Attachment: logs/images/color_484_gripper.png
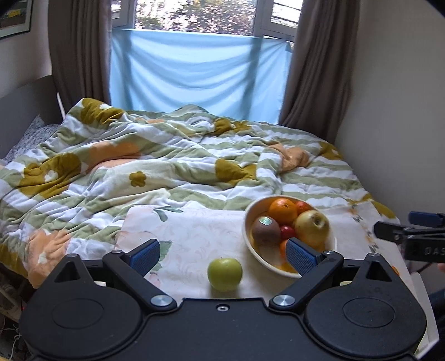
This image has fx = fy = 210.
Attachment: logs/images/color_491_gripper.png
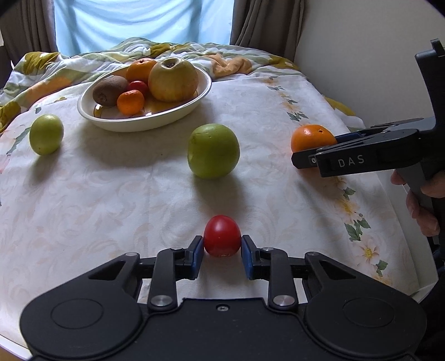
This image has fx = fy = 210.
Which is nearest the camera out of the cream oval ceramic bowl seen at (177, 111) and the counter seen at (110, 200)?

The counter is nearer.

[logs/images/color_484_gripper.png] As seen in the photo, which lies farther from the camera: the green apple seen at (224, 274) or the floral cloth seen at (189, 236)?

The floral cloth, by depth.

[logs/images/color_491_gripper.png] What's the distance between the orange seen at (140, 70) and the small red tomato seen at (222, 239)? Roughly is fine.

approx 0.28 m

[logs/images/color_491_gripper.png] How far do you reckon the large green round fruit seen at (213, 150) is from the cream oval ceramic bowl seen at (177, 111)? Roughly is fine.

It comes to 0.08 m.

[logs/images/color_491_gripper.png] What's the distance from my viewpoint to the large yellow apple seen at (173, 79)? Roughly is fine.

It's 0.23 m away.

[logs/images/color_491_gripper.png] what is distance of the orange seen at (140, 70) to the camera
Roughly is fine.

Depth: 0.26 m.

